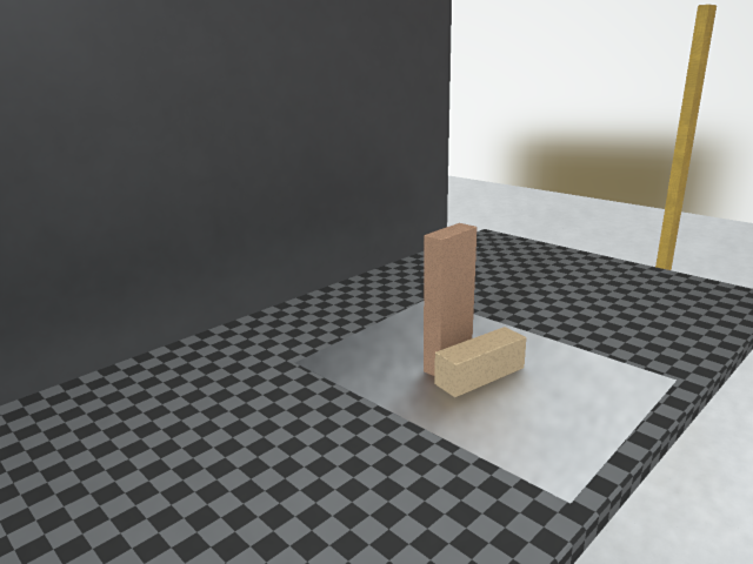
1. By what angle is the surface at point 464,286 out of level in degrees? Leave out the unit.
90
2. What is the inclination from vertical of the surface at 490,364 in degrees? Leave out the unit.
0
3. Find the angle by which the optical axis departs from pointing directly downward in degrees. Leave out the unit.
68
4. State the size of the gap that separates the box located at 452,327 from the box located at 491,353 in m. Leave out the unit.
0.006
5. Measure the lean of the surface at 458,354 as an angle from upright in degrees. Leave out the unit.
90
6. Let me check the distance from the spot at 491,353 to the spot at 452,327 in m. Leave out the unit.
0.058
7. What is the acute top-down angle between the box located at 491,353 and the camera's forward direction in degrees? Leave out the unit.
57
